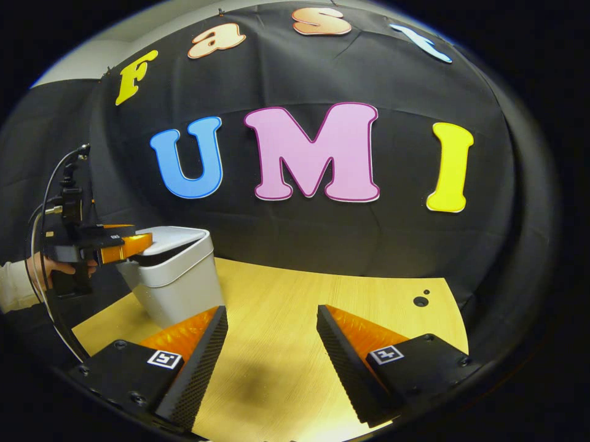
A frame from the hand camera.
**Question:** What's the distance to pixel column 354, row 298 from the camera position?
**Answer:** 58 centimeters

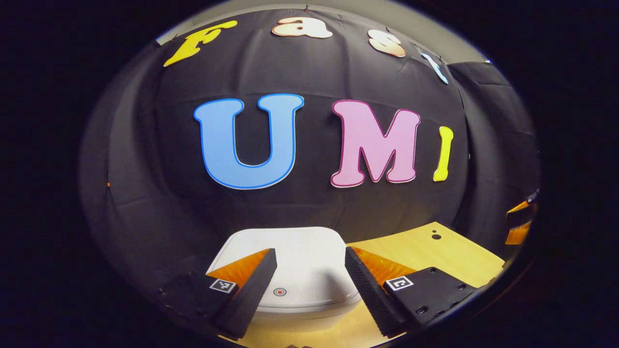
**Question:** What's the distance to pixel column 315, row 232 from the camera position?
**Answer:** 29 centimeters

